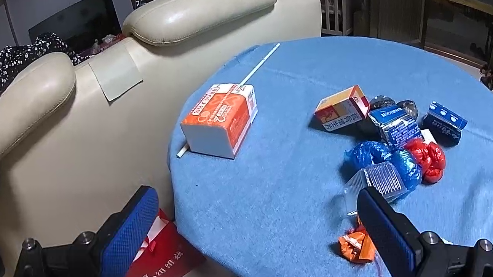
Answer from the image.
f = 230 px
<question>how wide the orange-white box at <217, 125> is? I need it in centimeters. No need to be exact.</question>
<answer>10 centimeters</answer>
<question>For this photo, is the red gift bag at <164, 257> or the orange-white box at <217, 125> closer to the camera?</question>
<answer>the orange-white box</answer>
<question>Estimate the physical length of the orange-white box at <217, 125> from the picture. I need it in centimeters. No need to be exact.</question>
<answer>14 centimeters</answer>
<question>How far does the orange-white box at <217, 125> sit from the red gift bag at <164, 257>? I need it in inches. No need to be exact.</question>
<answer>23 inches</answer>
